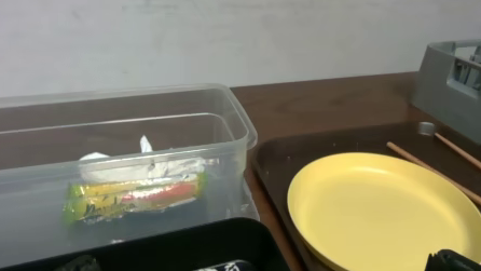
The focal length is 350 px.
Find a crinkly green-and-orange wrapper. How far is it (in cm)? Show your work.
Location: (100, 201)
Opposite edges: (65, 204), (201, 192)
Size in pixels = √((201 - 65)² + (204 - 192)²) = 137 px
True size ≈ 9.8 cm
Depth = focal length × true size / size in pixels = 350 × 9.8 / 137 = 25.0 cm
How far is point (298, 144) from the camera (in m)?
0.45
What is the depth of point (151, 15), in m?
0.52
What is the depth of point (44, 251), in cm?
26.4
